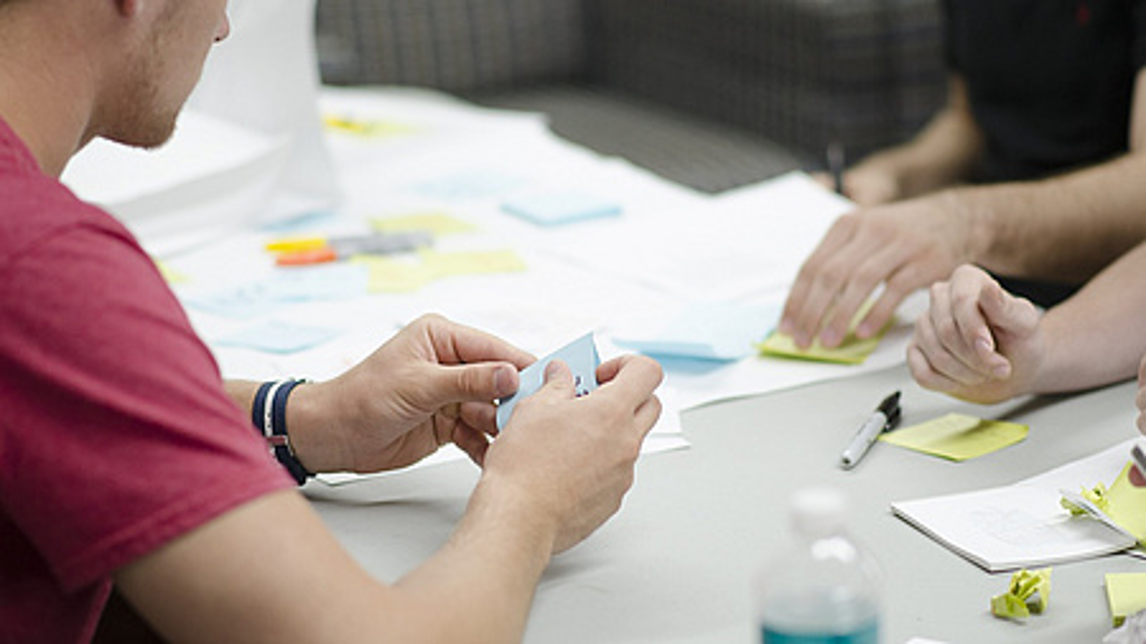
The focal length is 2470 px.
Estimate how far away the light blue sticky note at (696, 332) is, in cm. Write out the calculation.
Edges: (619, 335), (767, 335)
True size ≈ 13.1 cm
Size in pixels = 767 - 619 = 148 px
Depth = focal length * true size / size in pixels = 2470 * 13.1 / 148 = 218.6 cm
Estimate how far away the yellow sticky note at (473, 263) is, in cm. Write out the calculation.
Edges: (422, 265), (523, 261)
True size ≈ 10.3 cm
Size in pixels = sqrt((523 - 422)^2 + (265 - 261)^2) = 101 px
Depth = focal length * true size / size in pixels = 2470 * 10.3 / 101 = 251.9 cm
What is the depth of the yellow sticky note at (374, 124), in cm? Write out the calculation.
Edges: (323, 124), (412, 132)
True size ≈ 12.3 cm
Size in pixels = sqrt((412 - 323)^2 + (132 - 124)^2) = 89 px
Depth = focal length * true size / size in pixels = 2470 * 12.3 / 89 = 341.4 cm
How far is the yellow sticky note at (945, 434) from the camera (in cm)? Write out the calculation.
Edges: (880, 440), (1028, 428)
True size ≈ 11.7 cm
Size in pixels = sqrt((1028 - 880)^2 + (440 - 428)^2) = 148 px
Depth = focal length * true size / size in pixels = 2470 * 11.7 / 148 = 195.3 cm
